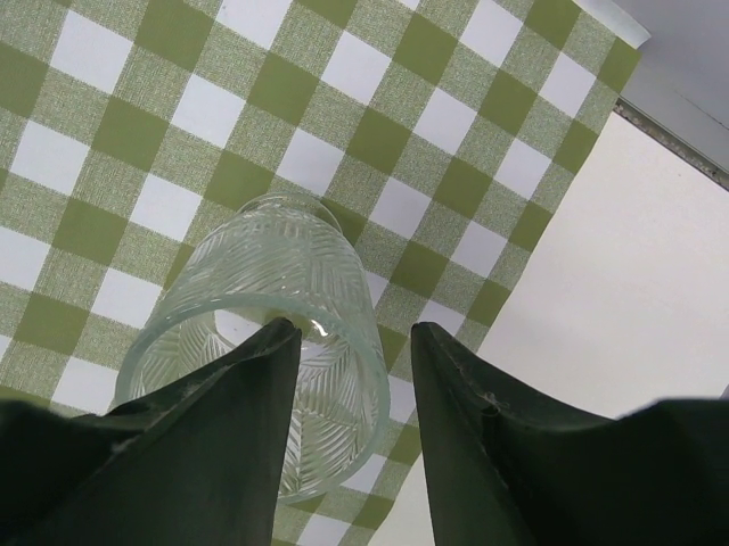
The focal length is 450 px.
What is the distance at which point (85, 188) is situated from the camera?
7.66 inches

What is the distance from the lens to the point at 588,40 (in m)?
0.225

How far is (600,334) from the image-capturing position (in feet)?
0.891

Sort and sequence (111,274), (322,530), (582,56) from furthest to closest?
1. (322,530)
2. (582,56)
3. (111,274)

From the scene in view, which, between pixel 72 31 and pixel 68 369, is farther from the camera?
pixel 68 369

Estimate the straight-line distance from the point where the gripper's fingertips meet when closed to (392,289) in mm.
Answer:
89

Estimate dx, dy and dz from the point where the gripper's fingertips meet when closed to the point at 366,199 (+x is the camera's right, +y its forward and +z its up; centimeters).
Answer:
(0.5, 7.3, 5.3)

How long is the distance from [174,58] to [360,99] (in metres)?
0.083

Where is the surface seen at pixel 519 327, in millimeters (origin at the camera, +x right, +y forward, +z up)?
(92, 258, -33)

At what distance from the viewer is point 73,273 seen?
202 millimetres

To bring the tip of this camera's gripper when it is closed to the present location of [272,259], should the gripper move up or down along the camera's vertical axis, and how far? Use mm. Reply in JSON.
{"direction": "up", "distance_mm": 22}

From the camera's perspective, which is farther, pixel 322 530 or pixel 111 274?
pixel 322 530

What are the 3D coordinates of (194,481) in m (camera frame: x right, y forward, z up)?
(-0.021, 0.056, -0.027)

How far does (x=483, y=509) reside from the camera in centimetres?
6.7

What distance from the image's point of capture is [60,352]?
0.209 m

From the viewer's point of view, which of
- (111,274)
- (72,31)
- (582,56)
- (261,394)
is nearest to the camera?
(261,394)

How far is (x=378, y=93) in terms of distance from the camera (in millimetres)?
210

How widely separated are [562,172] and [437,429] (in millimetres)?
190

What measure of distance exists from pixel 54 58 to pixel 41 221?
68 mm

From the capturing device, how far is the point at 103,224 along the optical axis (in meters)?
0.200

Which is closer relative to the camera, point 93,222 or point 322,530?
point 93,222

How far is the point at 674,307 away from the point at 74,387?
0.344m

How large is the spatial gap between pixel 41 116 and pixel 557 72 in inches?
9.44

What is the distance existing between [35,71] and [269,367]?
173mm

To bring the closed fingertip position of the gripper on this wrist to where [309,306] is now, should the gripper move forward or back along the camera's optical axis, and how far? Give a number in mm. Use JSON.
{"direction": "back", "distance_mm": 22}

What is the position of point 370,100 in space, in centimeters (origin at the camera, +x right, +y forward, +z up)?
(0.4, 21.0, 8.0)

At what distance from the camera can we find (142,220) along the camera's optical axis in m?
0.203
